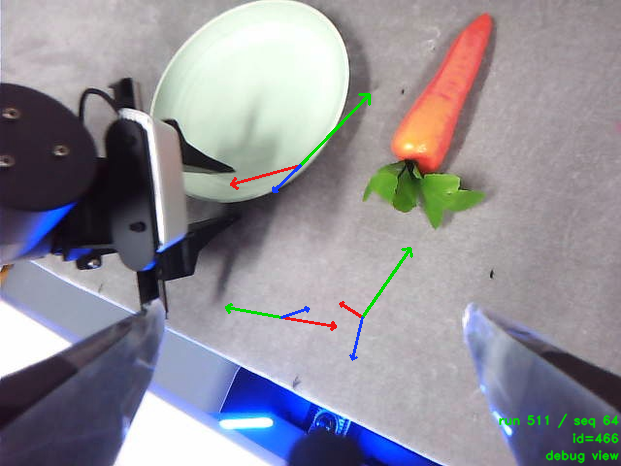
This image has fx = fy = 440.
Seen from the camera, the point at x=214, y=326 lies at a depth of thirty-seven centimetres.
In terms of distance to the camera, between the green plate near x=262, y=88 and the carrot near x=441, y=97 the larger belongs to the green plate.
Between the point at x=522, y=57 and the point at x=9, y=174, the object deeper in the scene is the point at x=522, y=57.
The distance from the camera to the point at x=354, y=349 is thirty-two centimetres.
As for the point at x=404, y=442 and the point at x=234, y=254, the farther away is the point at x=234, y=254.
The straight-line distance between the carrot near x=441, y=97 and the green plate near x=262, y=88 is eighteen centimetres.
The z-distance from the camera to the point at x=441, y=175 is twenty-nine centimetres.
